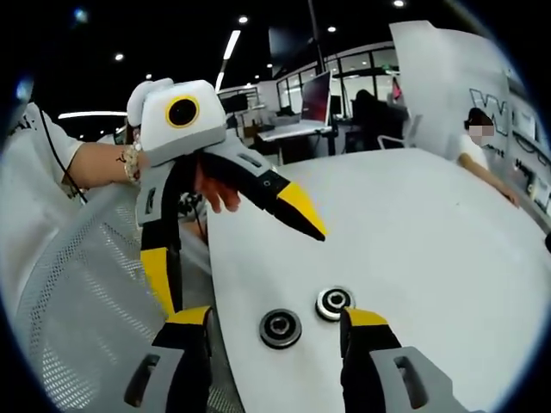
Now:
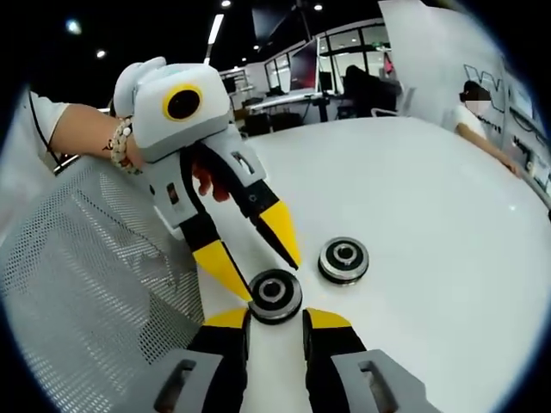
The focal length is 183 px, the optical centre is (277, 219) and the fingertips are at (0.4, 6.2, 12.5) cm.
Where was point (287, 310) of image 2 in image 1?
[290, 340]
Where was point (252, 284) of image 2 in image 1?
[264, 319]
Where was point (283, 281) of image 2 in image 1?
[288, 319]
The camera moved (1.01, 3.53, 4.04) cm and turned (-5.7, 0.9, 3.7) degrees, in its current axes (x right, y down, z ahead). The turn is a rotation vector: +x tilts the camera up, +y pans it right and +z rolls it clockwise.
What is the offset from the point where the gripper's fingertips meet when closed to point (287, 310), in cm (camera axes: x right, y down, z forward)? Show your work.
In image 1: (290, 340)
Lens distortion: too large to triangulate
Depth ≈ 11.5 cm
Right of the camera ≈ 0.7 cm
Down from the camera ≈ 6.3 cm
From the fingertips = (right, down, depth) - fingertips = (0.7, 6.3, 11.5) - (0.4, 6.2, 12.5) = (0.3, 0.1, -1.0) cm
Between the fingers? yes
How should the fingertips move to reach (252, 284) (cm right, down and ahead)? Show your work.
In image 1: (264, 319)
Lens distortion: too large to triangulate
Depth ≈ 13.6 cm
Right of the camera ≈ -1.9 cm
Down from the camera ≈ 5.1 cm
From the fingertips = (right, down, depth) - fingertips = (-1.9, 5.1, 13.6) - (0.4, 6.2, 12.5) = (-2.3, -1.1, 1.1) cm
Between the fingers? maybe
